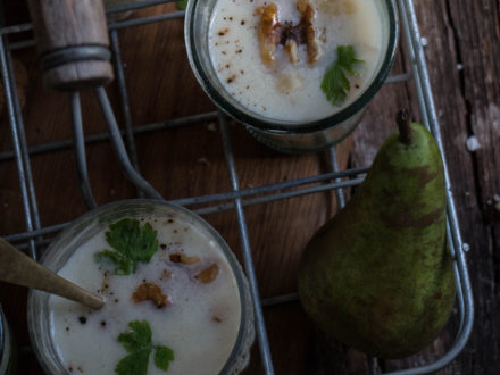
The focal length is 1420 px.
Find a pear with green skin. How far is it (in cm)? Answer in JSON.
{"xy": [384, 253], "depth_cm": 51.9}
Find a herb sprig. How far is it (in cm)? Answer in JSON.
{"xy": [140, 356], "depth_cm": 52.9}
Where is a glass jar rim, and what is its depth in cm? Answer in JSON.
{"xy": [43, 300], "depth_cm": 52.9}
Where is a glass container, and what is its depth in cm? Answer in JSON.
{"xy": [292, 34], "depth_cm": 54.5}
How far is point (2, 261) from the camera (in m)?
0.488
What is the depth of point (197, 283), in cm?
53.8
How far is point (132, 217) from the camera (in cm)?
53.8
